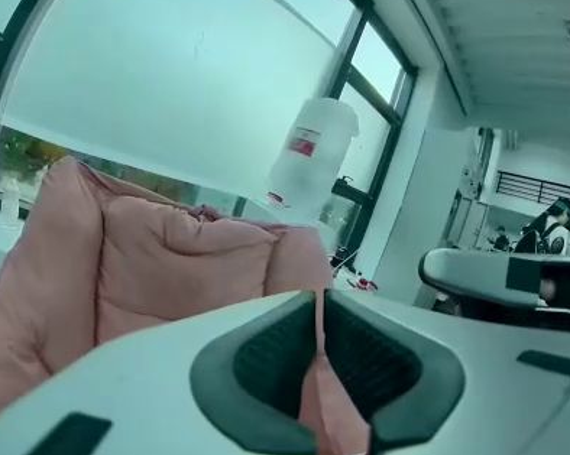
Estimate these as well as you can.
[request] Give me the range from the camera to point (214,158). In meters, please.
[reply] 1.203 meters
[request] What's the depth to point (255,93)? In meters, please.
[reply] 1.159 meters
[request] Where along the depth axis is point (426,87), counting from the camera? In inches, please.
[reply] 65.9 inches
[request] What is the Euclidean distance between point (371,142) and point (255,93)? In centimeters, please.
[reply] 118.4 centimeters
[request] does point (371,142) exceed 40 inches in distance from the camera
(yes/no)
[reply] yes
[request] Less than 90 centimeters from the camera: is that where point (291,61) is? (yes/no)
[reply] no
